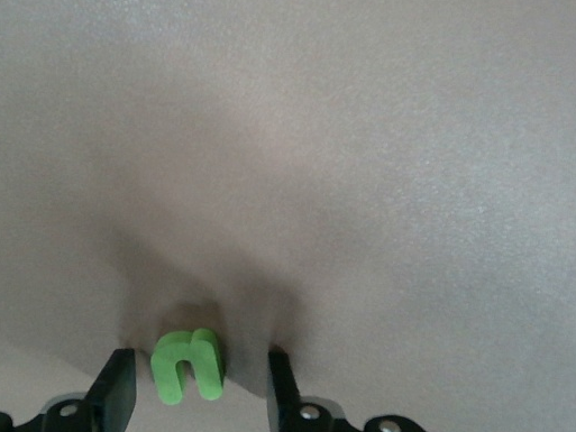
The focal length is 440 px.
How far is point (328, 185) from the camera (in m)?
0.135
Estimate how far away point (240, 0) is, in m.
0.122
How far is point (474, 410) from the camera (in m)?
0.154
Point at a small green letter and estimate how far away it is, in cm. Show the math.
Position in the image: (198, 348)
Edge pixels: (151, 371), (221, 362)
Apparent span = √((221 - 151)² + (371 - 362)²) = 71 px
True span ≈ 2.4 cm
Distance = focal length × true span / apparent span = 440 × 2.4 / 71 = 14.9 cm
